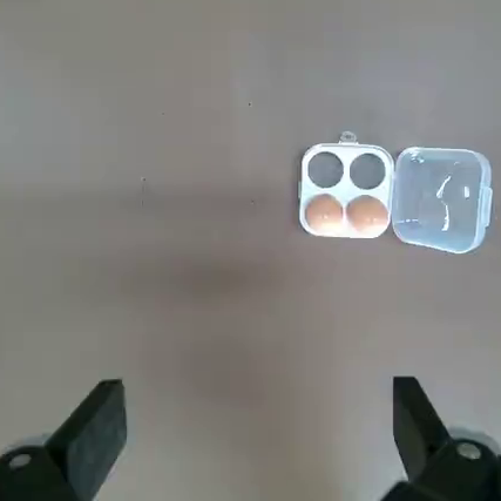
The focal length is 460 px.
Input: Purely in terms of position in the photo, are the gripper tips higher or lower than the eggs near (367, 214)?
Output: Lower.
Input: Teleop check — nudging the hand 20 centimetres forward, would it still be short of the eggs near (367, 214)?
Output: Yes.
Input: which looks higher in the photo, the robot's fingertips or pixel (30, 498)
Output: The robot's fingertips.
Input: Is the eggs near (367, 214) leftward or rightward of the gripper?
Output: Right.
